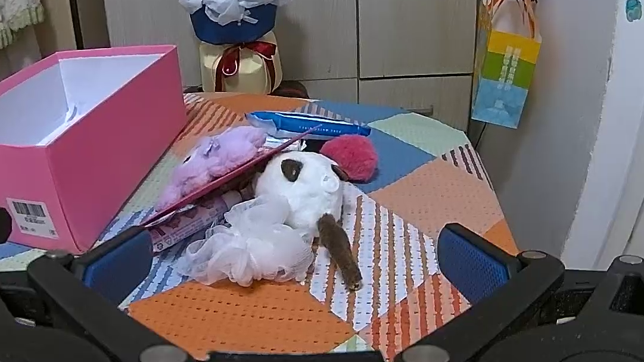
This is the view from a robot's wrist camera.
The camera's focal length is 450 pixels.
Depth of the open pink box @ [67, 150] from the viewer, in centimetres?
32.9 centimetres.

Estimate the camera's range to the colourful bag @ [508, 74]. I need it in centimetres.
77.2 centimetres.

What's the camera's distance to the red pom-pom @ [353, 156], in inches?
17.3 inches.

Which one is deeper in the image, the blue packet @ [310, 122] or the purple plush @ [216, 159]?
The blue packet.

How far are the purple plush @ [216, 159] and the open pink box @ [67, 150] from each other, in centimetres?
13.3 centimetres.

